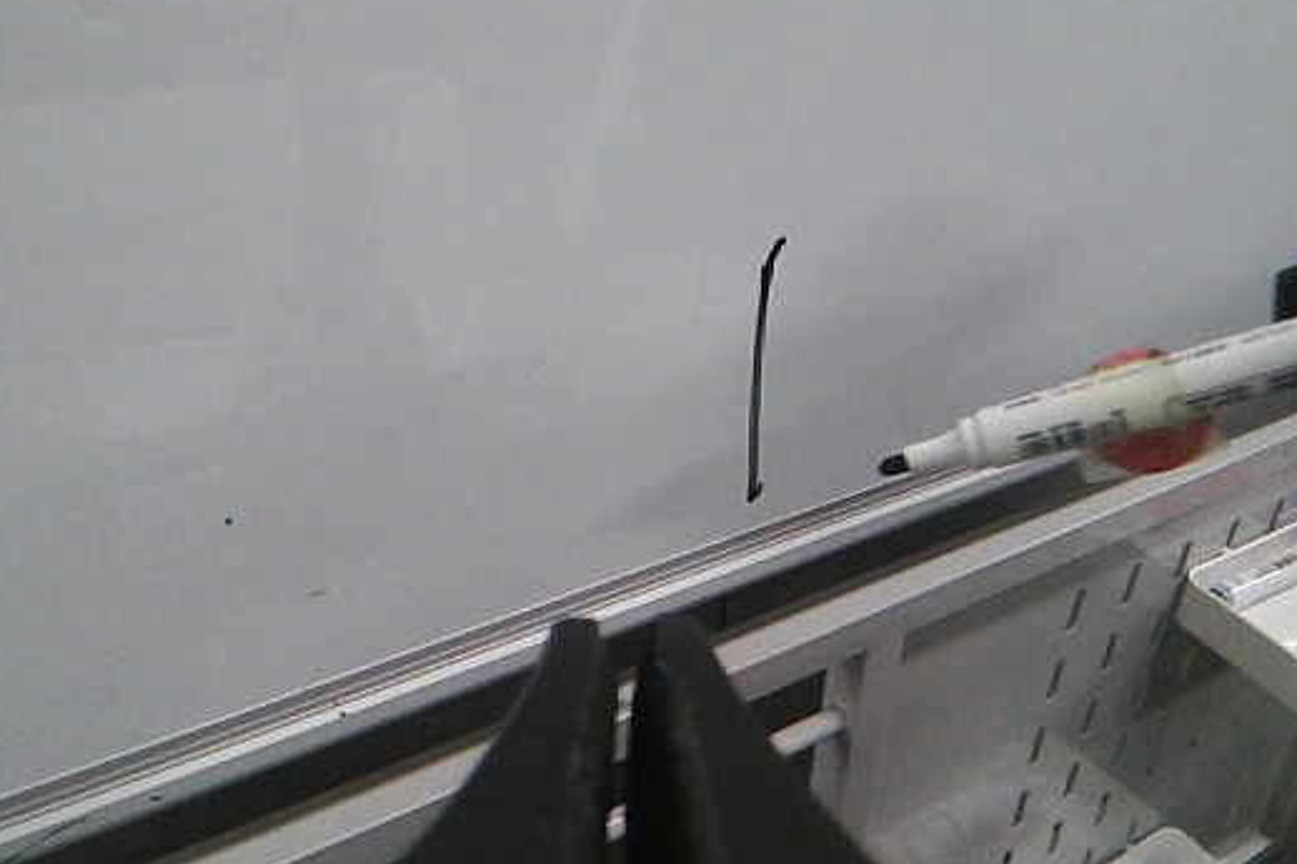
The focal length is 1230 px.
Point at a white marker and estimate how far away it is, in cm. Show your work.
Position in the image: (1180, 386)
Opposite edges: (1149, 360), (1168, 425)
Size in the image = sqrt((1168 - 1149)**2 + (425 - 360)**2) = 68 px
Actual size ~ 1.5 cm
Depth = focal length * actual size / size in the image = 1230 * 1.5 / 68 = 27.1 cm
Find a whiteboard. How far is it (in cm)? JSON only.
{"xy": [316, 174], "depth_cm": 27.4}
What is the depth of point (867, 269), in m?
0.383
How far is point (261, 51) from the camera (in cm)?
25.7
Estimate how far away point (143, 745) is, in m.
0.311
